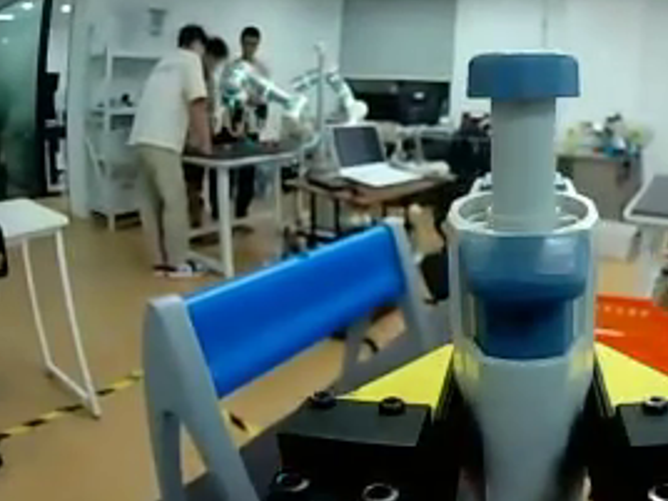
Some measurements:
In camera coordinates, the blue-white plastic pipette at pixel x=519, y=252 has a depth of seven centimetres.
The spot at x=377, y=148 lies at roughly two hundred seventy-seven centimetres from the camera.
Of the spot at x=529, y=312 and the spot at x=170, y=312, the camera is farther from the spot at x=170, y=312.
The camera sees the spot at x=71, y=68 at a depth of four hundred thirty-seven centimetres.
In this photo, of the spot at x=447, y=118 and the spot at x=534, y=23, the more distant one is the spot at x=447, y=118.
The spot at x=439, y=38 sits five hundred fifty-two centimetres from the camera.
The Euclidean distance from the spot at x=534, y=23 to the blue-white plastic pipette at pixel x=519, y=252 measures five hundred seventy centimetres.
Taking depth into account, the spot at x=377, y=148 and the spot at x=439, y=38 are three hundred forty-two centimetres apart.
